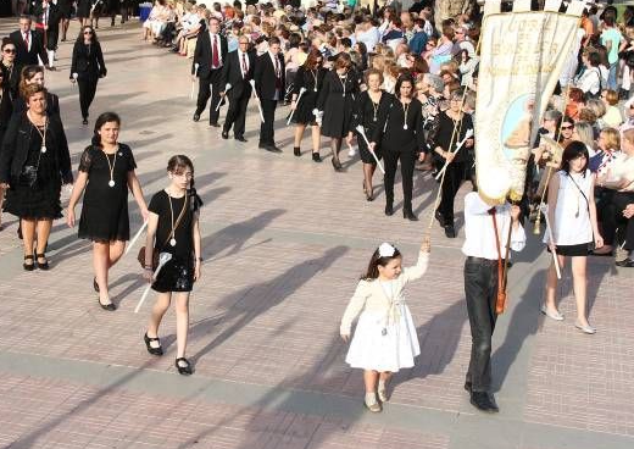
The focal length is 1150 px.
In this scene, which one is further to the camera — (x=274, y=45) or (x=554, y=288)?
(x=274, y=45)

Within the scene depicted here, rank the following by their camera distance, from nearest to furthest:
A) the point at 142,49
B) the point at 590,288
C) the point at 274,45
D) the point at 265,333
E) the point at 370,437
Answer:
the point at 370,437, the point at 265,333, the point at 590,288, the point at 274,45, the point at 142,49

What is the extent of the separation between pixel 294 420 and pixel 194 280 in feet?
4.37

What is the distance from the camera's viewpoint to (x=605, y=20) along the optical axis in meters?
23.2

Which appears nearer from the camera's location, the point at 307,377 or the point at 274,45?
the point at 307,377

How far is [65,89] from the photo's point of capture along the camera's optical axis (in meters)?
20.8

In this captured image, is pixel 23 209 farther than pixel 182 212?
Yes

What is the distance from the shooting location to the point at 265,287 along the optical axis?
410 inches

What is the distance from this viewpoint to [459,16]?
22627 millimetres

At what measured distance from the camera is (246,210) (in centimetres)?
1312

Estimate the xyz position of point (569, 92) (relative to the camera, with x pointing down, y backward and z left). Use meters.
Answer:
(-1.64, -14.29, -3.14)

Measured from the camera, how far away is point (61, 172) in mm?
10290

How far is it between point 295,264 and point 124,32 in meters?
21.9

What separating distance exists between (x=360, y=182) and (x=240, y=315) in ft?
18.7

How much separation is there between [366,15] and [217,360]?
16261mm

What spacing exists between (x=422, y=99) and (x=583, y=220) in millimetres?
6509

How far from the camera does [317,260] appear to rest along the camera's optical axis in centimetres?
1133

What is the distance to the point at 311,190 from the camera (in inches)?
566

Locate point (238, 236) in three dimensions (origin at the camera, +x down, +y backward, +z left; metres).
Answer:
(0.12, -12.06, 0.83)

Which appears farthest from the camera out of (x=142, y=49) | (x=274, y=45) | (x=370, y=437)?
(x=142, y=49)

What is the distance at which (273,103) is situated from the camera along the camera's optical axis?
53.7 feet

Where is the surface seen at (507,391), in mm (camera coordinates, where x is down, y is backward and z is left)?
(1213, -8427, -1390)

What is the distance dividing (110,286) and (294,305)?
5.50 ft
